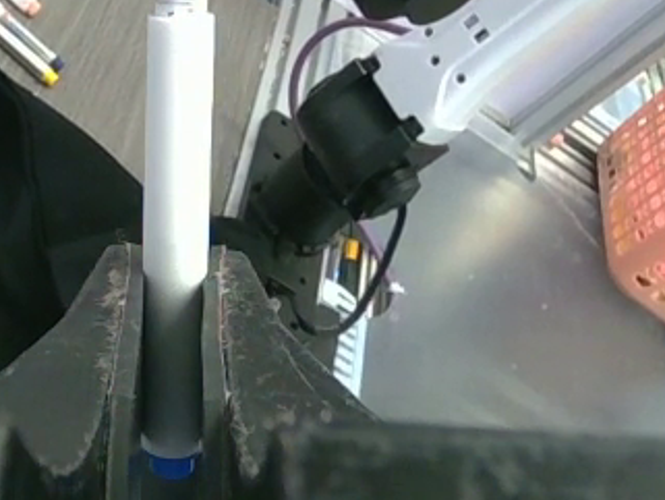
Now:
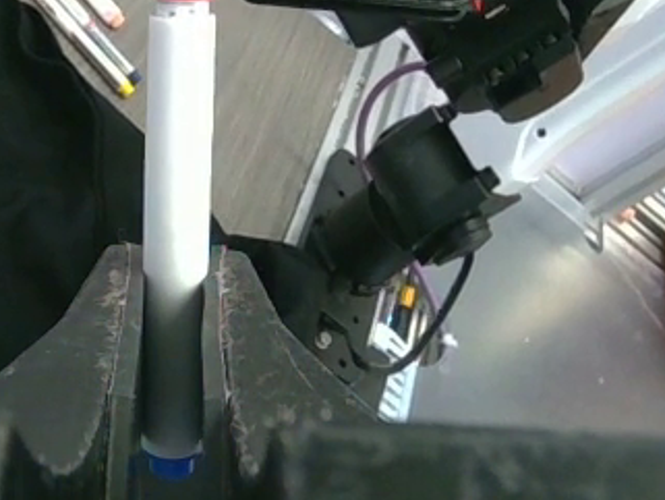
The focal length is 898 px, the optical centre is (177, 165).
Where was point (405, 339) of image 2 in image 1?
[353, 292]
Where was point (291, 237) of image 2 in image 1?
[230, 208]
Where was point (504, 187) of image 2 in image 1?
[429, 136]
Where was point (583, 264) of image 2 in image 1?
[517, 194]
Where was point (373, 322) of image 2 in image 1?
[321, 280]
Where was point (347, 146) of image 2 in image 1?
[278, 107]
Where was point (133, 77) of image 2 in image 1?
[56, 64]
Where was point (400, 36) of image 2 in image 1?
out of view
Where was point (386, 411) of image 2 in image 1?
[341, 366]
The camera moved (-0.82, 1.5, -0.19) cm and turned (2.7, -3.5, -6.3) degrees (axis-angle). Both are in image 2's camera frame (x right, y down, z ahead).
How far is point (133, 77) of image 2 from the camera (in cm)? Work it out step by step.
In image 1: (56, 64)
Lens distortion: small
Without the rotation = (56, 64) rotated by (-2.7, 3.5, 6.3) degrees = (121, 98)
Disparity in y = 98 - 77 = 21 px
Pixels from centre = 98 - 165 = -67 px
Depth = (focal length * move down - pixels from centre * move ahead) / disparity = (898 * 1.5 - (-67) * (-0.19)) / 21 = (1347 - 12.73) / 21 = 1334.27 / 21 = 63.5 cm
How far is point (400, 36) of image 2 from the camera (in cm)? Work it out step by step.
In image 1: out of view, so can't triangulate
Estimated depth ~ 87.7 cm
